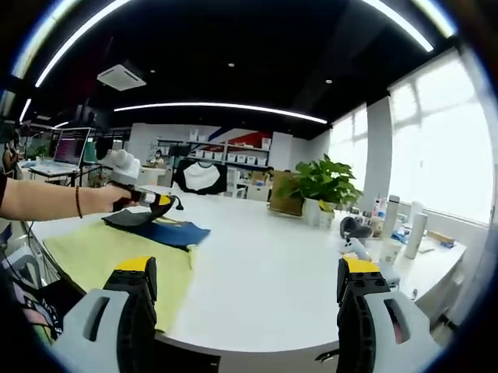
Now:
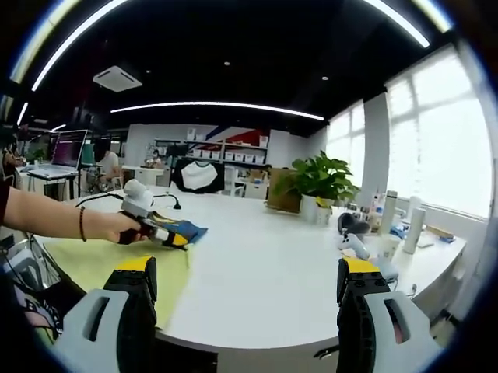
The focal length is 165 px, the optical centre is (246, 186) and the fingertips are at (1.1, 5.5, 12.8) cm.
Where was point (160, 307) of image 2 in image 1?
[160, 308]
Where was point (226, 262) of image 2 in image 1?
[228, 264]
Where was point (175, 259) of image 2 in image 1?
[177, 259]
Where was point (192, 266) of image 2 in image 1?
[195, 268]
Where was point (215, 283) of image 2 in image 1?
[218, 285]
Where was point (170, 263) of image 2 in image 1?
[172, 263]
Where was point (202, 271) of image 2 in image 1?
[205, 273]
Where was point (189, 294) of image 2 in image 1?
[192, 296]
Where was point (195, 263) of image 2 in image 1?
[198, 264]
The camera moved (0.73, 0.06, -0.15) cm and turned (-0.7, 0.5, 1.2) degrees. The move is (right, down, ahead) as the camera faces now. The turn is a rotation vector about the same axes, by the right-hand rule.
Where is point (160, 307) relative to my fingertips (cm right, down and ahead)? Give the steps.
Match in image 1: (160, 308)
Lens distortion: too large to triangulate
Depth: about 16.5 cm
Right of the camera: about -12.7 cm
Down from the camera: about 17.8 cm
From the fingertips = (right, down, depth) - fingertips = (-12.7, 17.8, 16.5) - (1.1, 5.5, 12.8) = (-13.8, 12.3, 3.7) cm
If I closed now, would that point be between the fingertips? no
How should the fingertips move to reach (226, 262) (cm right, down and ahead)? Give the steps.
Match in image 1: (228, 264)
Lens distortion: small
Corrected for the turn = (228, 264) rotated by (0.7, -0.5, -1.2) degrees = (228, 262)
Parallax in x = 228 - 226 = 2 px, too small to triangulate
Depth: about 34.1 cm
Right of the camera: about -4.7 cm
Down from the camera: about 17.2 cm
From the fingertips = (right, down, depth) - fingertips = (-4.7, 17.2, 34.1) - (1.1, 5.5, 12.8) = (-5.8, 11.7, 21.3) cm
If I closed now, would that point be between the fingertips? no
